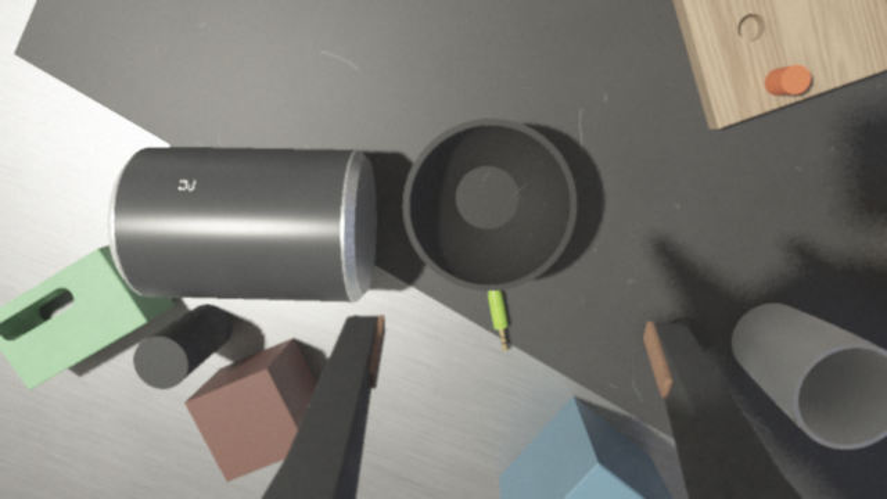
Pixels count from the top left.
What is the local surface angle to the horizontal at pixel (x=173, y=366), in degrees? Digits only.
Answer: 0
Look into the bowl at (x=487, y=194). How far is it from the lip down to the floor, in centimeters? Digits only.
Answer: 4.0
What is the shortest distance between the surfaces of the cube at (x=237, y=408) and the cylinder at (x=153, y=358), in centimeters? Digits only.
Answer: 1.1
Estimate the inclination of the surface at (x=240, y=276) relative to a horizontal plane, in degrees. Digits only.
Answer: 31
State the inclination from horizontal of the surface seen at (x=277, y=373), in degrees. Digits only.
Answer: 89
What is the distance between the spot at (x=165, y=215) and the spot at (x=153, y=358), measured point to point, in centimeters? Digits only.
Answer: 7.6
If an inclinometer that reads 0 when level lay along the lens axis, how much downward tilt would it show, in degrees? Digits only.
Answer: 79
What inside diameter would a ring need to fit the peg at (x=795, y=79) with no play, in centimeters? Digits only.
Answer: 1.3
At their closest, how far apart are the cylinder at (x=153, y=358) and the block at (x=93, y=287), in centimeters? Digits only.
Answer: 0.9
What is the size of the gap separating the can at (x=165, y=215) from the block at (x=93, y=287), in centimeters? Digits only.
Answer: 1.6
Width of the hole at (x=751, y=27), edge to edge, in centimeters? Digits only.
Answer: 1.3
